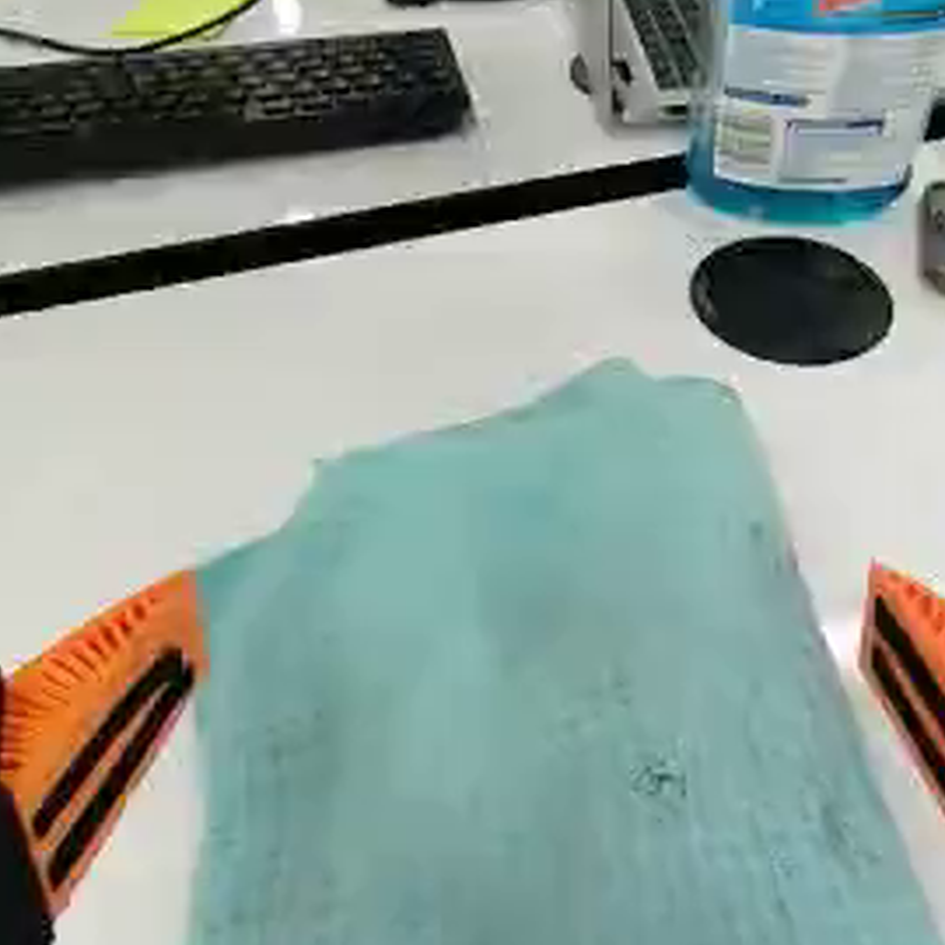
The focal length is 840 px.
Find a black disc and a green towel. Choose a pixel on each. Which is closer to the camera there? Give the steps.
Black disc: pixel (775, 295), depth ≈ 38.1 cm
Green towel: pixel (565, 932), depth ≈ 19.4 cm
Compare the depths: 19.4 < 38.1
Closer to the camera: green towel
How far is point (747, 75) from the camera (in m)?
0.367
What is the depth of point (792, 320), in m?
0.370
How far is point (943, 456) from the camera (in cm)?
31.8
